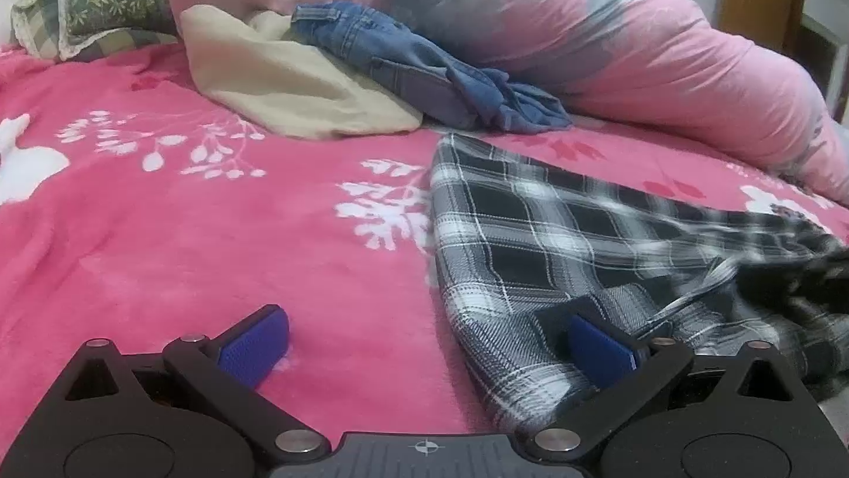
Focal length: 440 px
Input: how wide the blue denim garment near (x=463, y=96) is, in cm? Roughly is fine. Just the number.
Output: 7
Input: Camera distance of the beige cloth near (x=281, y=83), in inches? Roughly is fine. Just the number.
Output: 15
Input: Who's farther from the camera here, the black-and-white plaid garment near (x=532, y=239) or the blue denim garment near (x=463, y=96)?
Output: blue denim garment
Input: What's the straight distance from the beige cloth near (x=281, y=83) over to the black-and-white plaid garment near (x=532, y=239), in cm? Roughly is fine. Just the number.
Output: 28
